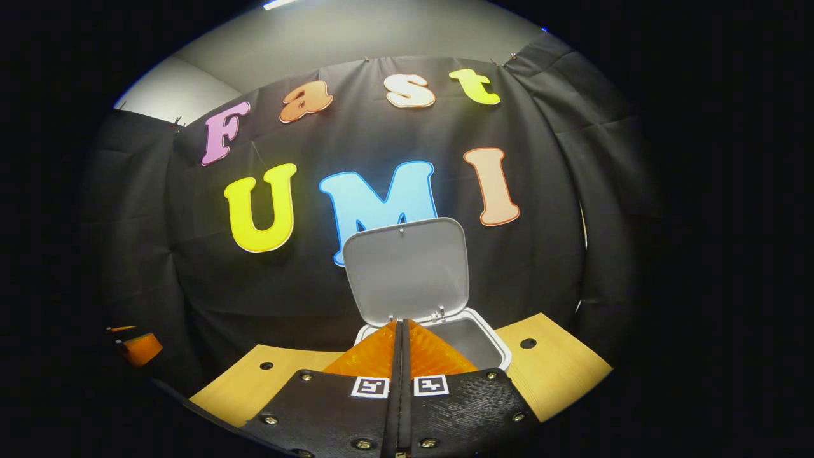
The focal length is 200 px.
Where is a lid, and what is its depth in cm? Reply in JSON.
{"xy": [405, 258], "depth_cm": 27.9}
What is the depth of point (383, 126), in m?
0.567
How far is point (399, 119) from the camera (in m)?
0.569
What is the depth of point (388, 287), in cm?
29.0
